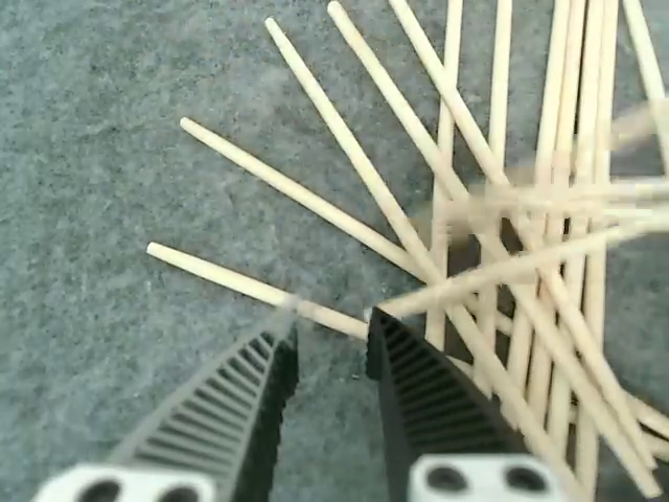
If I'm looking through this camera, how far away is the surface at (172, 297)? 16 cm
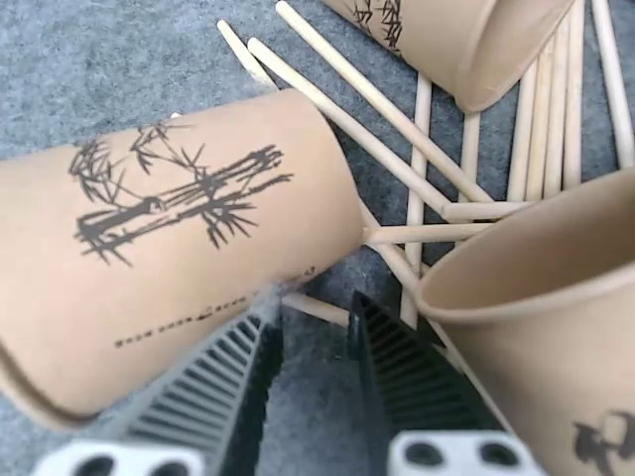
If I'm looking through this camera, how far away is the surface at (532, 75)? 17 cm
